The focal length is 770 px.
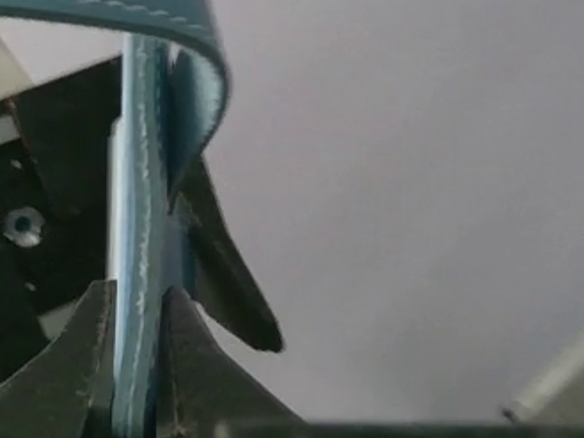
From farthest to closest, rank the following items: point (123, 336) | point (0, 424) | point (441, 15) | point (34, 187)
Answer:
point (441, 15) > point (34, 187) > point (123, 336) > point (0, 424)

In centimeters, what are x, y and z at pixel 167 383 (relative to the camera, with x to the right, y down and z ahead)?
(-1.5, 2.0, 9.2)

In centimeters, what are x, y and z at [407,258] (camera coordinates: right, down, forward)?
(10.5, 3.7, 76.4)

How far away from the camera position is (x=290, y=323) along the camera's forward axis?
0.776m

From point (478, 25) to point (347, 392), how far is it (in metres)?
0.376

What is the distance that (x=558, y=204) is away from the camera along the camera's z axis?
76.2 centimetres

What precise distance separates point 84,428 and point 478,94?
680 mm

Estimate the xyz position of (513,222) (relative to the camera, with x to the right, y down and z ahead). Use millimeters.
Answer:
(201, 3, 763)

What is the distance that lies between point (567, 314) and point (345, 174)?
0.862 ft

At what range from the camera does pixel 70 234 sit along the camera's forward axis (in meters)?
0.287

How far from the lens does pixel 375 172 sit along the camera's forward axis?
0.732 meters

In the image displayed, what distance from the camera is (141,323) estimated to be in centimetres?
10.9

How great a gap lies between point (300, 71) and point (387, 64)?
7.6cm

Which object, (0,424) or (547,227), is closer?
(0,424)

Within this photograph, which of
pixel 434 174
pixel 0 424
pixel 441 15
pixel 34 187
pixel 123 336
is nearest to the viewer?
pixel 0 424

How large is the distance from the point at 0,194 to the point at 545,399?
1.852 ft

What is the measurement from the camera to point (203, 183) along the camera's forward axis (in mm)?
266

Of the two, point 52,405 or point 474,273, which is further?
point 474,273

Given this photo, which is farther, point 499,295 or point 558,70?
point 499,295

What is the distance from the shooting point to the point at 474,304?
0.789 meters

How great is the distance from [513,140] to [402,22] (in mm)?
151

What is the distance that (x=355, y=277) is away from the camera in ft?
2.511

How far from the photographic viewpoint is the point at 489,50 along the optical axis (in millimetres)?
705
